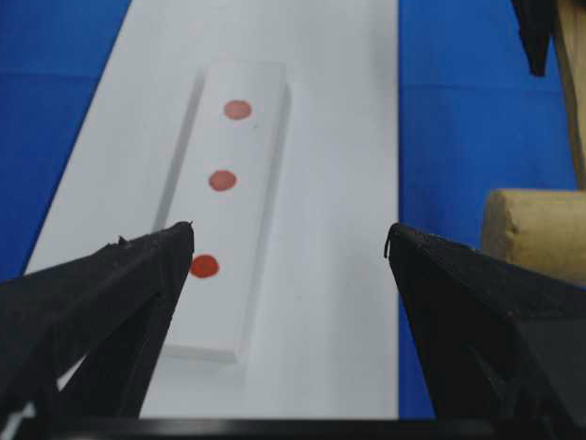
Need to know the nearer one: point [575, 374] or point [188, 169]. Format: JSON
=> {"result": "point [575, 374]"}
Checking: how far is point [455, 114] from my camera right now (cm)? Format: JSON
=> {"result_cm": 42.8}
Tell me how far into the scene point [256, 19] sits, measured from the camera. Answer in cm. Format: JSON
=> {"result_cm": 48.8}
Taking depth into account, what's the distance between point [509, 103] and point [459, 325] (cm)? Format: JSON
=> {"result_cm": 36.0}
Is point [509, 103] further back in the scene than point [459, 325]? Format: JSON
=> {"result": true}
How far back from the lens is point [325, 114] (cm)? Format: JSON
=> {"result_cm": 42.7}
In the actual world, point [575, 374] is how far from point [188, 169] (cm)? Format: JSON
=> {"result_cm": 31.4}
